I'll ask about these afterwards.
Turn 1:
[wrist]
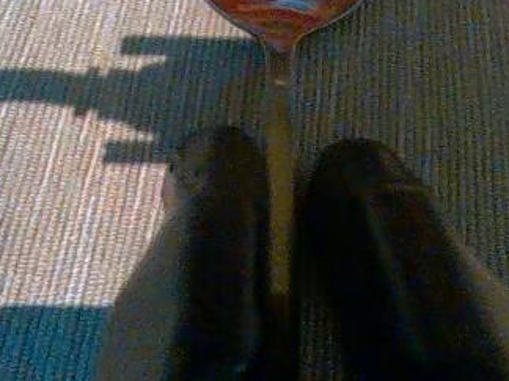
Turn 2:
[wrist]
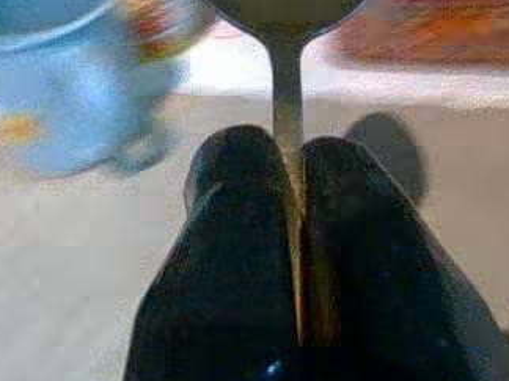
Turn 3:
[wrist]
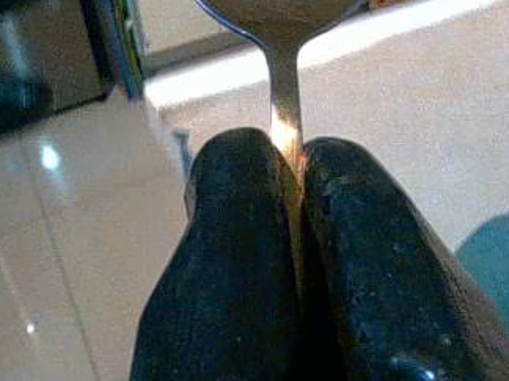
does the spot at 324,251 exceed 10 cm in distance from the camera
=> nope
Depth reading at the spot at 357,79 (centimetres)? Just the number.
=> 34.6
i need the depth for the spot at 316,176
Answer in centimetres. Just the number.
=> 8.4
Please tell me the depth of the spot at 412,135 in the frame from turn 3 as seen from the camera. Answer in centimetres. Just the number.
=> 29.4
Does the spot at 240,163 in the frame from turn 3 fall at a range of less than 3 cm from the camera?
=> nope
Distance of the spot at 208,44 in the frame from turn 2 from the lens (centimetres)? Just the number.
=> 39.6
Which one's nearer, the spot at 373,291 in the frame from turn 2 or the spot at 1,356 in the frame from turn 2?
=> spot at 373,291 in the frame from turn 2
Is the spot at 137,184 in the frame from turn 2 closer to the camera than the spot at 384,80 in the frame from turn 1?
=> nope
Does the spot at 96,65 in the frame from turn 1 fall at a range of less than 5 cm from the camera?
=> nope
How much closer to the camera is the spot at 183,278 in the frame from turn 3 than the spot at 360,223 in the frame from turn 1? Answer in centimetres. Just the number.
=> 2.4
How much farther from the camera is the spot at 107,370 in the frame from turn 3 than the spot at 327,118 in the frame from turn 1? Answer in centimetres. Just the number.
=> 98.2
